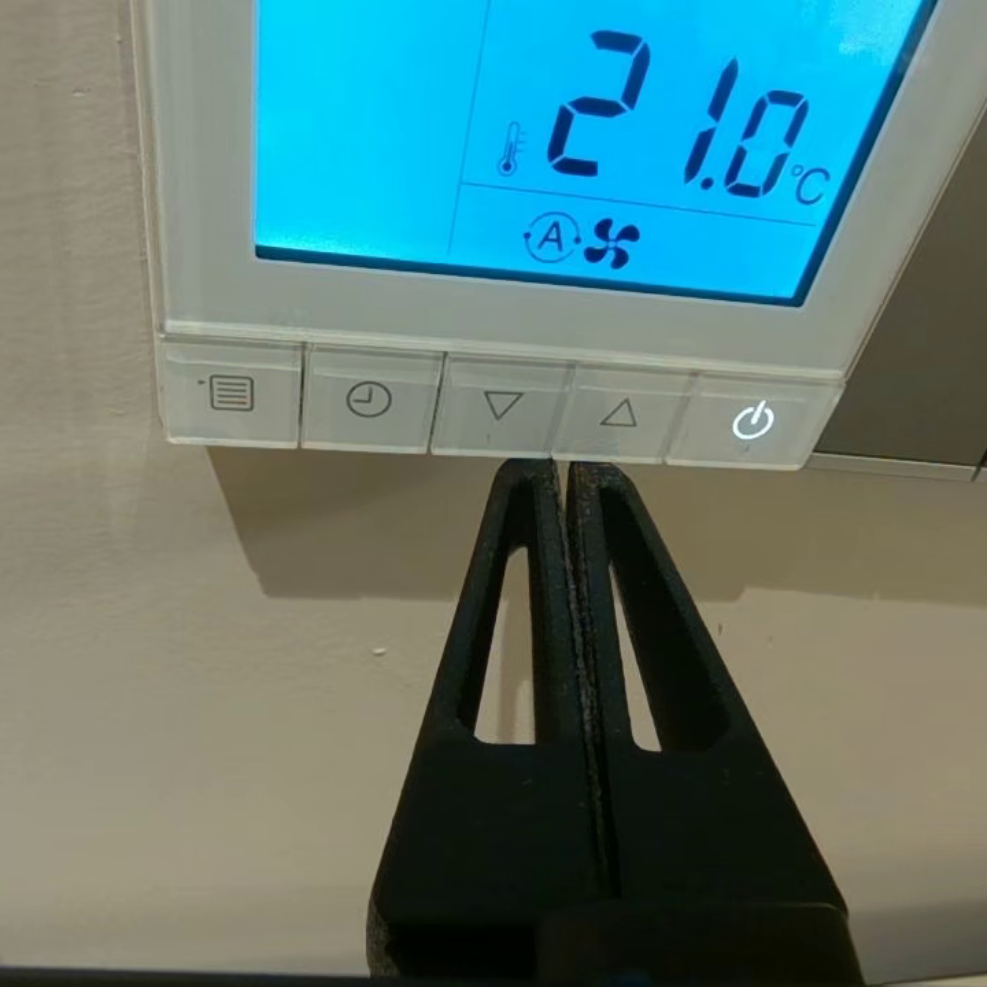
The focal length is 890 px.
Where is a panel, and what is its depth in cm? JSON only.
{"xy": [202, 165], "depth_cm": 9.1}
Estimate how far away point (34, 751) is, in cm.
16.7
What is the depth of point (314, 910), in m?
0.222
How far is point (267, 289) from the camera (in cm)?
10.0
